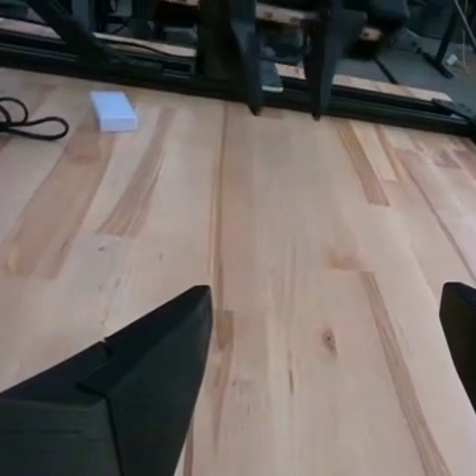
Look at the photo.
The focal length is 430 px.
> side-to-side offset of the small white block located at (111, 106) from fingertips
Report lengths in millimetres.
From here, 199 millimetres left.
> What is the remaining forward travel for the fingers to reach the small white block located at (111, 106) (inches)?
It's 14.0 inches.
